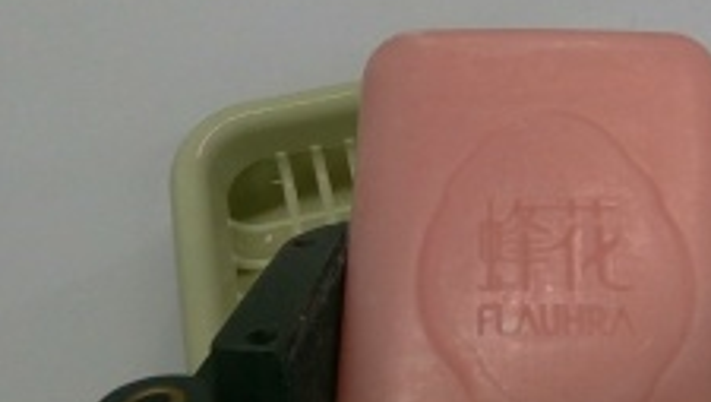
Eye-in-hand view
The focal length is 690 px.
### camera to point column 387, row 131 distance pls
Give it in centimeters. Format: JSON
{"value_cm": 8.8}

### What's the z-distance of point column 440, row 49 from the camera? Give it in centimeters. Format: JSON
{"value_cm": 9.1}

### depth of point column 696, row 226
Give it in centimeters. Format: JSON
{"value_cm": 7.6}

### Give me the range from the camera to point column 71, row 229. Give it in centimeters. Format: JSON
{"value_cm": 19.8}

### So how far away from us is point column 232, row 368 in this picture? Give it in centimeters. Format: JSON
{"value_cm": 7.0}

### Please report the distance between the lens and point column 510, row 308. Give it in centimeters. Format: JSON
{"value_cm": 7.5}

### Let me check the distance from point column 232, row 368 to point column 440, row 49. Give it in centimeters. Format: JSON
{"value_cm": 4.8}

